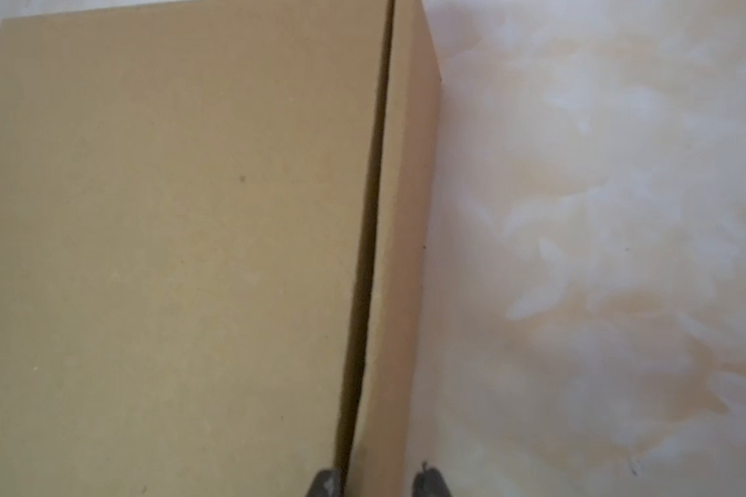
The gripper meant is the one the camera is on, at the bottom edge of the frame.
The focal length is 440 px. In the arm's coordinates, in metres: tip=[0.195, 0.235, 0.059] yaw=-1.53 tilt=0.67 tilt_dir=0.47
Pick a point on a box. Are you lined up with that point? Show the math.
Box: pixel (174, 331)
Where the gripper would land if it went straight down: (426, 431)
Error right in the image ≈ -0.059 m
Error up in the image ≈ 0.031 m
Image right, in the arm's axes = (cos(yaw), sin(yaw)) = (cos(-1.53), sin(-1.53)) = (0.041, -0.999)
Image up, in the arm's axes = (-sin(yaw), cos(yaw)) = (0.999, 0.041)
Move = error right × image right + error up × image up = -0.059 × (0.041, -0.999) + 0.031 × (0.999, 0.041) = (0.029, 0.060) m
Goal = tip + move = (0.195, 0.235) + (0.029, 0.060) = (0.224, 0.295) m
Length of the move = √(0.029² + 0.060²) = 0.067 m
Lined up (within 0.02 m)? 0.067 ≥ 0.02, so no
